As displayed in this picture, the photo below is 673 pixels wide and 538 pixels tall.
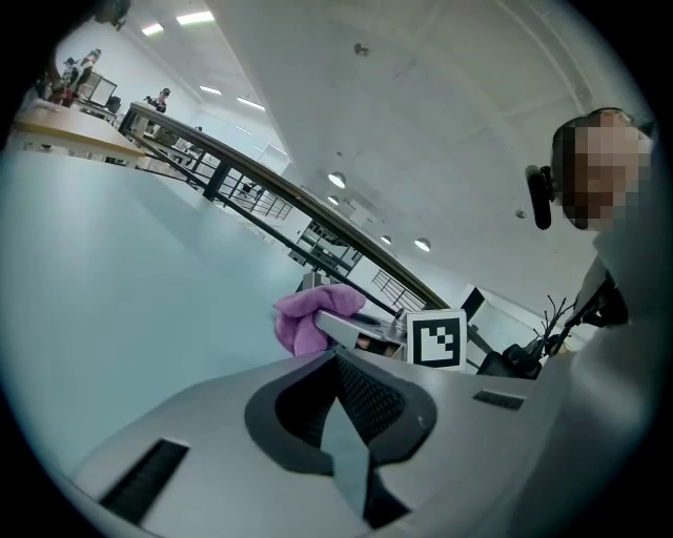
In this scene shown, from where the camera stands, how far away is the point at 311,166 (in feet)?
15.758

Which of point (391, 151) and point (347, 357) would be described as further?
point (391, 151)

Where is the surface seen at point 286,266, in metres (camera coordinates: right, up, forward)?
(-0.183, 0.013, 0.561)

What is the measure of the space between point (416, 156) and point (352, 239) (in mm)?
3389

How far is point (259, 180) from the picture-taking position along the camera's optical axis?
2.141 feet

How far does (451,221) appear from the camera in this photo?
11.538 ft

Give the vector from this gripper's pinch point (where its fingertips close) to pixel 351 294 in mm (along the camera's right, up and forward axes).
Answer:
(15, 15, 134)

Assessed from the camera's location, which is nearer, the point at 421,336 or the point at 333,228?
the point at 421,336

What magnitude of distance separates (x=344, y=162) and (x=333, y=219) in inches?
180.45

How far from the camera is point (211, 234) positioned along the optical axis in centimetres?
37.6

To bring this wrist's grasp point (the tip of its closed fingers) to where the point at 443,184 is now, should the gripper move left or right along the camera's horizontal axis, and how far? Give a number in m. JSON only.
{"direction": "right", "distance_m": 2.319}

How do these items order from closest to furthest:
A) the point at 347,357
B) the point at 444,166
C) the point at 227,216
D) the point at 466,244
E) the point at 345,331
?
the point at 347,357
the point at 345,331
the point at 227,216
the point at 444,166
the point at 466,244

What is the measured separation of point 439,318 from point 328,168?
5884 mm

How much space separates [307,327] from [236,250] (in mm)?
335

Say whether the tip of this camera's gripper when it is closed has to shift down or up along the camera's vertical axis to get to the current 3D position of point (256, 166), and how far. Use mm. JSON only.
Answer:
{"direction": "up", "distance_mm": 546}

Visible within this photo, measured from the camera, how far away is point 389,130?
100.21 inches

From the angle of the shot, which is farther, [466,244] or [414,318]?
[466,244]

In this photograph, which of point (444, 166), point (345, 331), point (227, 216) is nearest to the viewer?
point (345, 331)

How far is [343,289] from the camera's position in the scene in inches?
9.42

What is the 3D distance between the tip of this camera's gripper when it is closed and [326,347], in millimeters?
121

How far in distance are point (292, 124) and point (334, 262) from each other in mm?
6182

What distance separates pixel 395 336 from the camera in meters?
0.173

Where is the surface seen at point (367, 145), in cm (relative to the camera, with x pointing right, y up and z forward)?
(73.3, 300.6, 322.0)

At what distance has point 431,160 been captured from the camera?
2.573 metres

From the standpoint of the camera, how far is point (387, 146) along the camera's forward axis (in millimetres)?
2948

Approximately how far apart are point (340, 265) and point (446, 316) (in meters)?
7.971

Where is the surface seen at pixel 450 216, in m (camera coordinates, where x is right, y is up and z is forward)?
(2.882, 1.351, 3.430)
